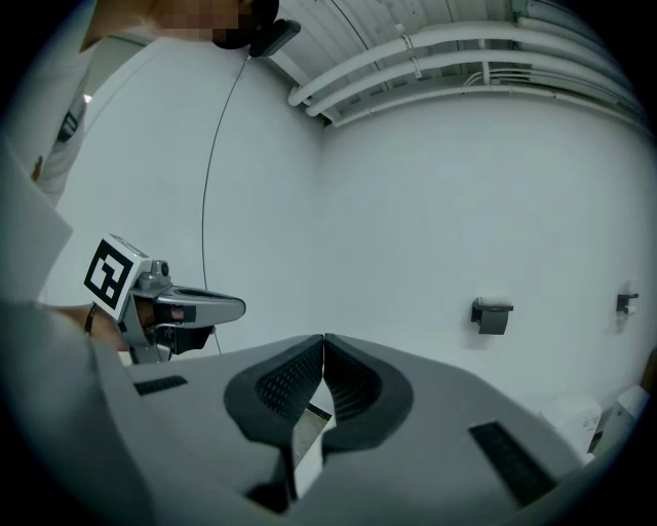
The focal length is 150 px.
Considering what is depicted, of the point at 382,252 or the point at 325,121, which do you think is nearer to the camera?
the point at 382,252

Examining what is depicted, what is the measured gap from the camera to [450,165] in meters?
0.694

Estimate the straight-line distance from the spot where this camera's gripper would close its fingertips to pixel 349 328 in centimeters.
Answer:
96.6

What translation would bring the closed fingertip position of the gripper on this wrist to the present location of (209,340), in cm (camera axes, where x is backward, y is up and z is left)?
(-48.0, -32.7, 55.4)

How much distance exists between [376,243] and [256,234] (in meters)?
0.716

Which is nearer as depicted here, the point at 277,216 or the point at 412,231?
the point at 412,231

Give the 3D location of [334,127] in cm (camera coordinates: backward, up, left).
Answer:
(-127.7, 133.7, -6.5)

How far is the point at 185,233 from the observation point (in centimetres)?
52.5

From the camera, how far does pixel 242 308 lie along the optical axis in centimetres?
16.3

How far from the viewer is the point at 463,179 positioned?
64.9 cm

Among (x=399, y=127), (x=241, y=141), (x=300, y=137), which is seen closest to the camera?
(x=241, y=141)

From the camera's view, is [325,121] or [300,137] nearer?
[300,137]

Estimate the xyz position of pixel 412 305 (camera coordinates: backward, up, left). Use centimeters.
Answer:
(-77.4, -24.6, -46.4)

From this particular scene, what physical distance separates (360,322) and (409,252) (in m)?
0.518

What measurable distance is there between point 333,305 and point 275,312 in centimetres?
39.4

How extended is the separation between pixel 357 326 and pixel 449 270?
62.7 cm

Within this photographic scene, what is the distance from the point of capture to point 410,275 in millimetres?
800

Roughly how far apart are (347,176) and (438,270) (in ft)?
3.041

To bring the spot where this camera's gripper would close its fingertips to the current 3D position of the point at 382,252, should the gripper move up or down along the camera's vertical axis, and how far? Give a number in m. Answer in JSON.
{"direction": "up", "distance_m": 0.106}

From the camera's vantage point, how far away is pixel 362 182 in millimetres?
1035

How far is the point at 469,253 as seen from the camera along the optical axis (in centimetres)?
62.6

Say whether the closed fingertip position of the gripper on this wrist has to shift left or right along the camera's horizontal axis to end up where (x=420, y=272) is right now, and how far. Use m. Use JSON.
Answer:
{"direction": "right", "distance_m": 0.512}

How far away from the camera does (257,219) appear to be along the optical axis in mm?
826

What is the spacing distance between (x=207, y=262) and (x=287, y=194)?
2.216 ft

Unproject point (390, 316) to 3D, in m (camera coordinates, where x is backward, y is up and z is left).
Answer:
(-0.834, -0.325, -0.365)

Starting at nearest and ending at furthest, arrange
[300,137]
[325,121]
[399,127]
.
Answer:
1. [399,127]
2. [300,137]
3. [325,121]

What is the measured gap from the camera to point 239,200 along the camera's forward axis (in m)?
0.733
